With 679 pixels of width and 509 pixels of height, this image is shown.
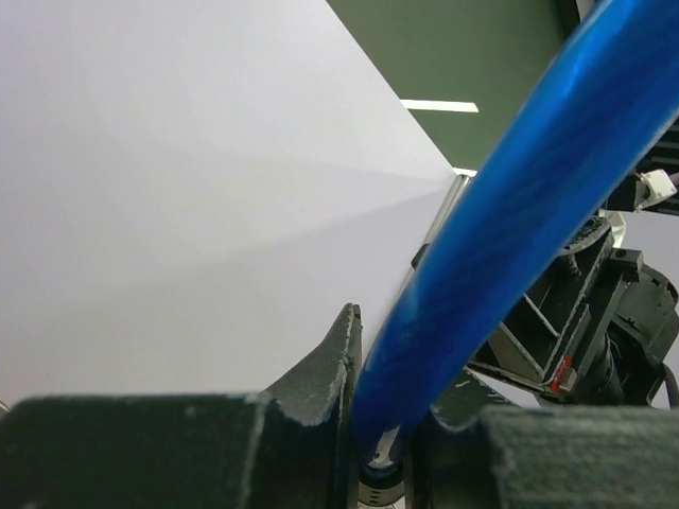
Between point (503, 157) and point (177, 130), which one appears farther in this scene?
point (177, 130)

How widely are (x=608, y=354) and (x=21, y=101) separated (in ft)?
2.221

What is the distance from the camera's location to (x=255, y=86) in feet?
2.530

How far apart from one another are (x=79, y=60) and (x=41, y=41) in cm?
4.0

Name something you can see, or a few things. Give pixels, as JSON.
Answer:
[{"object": "cable", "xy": [519, 212]}]

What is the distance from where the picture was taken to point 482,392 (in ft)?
0.270

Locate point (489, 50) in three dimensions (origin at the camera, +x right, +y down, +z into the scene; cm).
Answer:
(113.0, -153.7, 334.1)

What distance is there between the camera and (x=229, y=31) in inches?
28.40

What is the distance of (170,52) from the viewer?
67.4 cm

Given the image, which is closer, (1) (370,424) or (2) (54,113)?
(1) (370,424)

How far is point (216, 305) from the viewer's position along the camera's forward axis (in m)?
0.833

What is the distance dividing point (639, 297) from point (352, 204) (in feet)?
2.396

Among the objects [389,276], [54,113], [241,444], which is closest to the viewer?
[241,444]

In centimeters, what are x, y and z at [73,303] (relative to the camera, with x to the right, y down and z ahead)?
(-37.4, 7.0, 68.1)

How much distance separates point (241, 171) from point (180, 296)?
232 mm

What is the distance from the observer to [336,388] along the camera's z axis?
8.1cm

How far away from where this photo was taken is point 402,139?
1.041m

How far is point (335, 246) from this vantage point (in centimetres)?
98.9
